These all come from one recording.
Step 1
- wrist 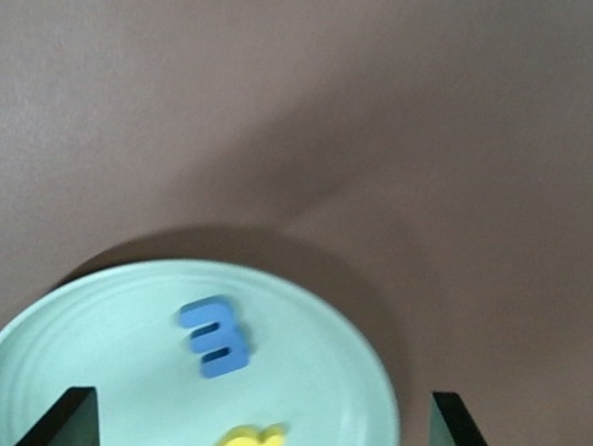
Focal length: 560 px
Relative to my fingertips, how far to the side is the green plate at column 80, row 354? left by 93 mm
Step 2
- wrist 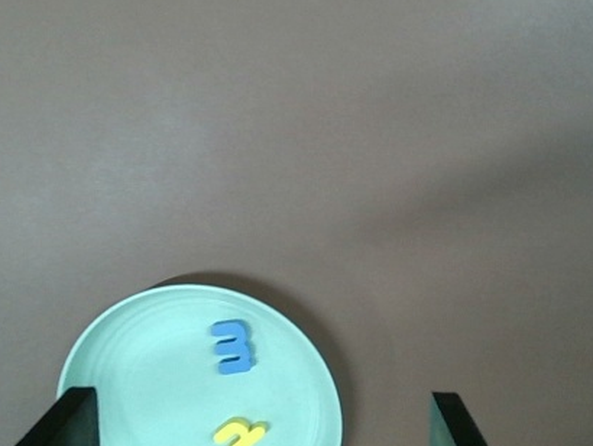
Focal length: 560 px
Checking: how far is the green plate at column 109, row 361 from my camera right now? 404 mm
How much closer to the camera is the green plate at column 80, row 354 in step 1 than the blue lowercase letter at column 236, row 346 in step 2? 130 mm
